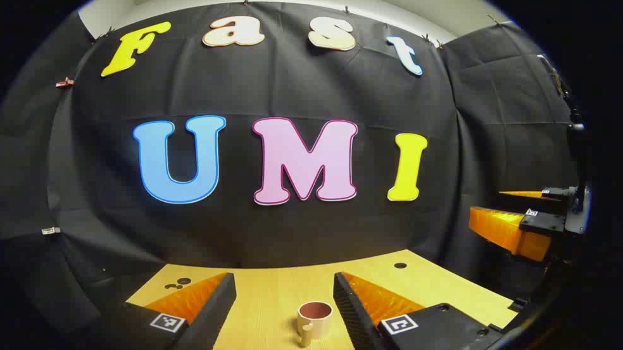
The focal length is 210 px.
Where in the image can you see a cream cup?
(314, 319)

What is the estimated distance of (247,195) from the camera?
631 mm

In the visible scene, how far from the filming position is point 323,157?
0.666m

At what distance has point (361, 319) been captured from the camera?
0.249ft

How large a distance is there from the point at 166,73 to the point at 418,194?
1.116 meters

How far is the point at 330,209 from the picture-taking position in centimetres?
70.6

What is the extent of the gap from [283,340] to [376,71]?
1022 millimetres

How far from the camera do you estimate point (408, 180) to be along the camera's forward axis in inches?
29.46

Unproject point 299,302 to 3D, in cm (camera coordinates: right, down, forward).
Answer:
(-2.2, 42.5, 48.9)

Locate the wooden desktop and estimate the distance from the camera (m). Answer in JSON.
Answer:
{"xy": [269, 339], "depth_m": 0.315}

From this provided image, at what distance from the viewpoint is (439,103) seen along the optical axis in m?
0.754

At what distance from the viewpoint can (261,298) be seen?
19.47 inches

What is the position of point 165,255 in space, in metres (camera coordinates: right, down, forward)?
(-0.553, 0.348, 0.571)

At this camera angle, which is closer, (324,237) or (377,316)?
(377,316)

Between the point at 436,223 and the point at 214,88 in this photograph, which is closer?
the point at 214,88

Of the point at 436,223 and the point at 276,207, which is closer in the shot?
the point at 276,207

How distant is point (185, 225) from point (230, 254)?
204 mm

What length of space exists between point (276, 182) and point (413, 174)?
536 mm

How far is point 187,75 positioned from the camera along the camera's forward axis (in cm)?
52.1
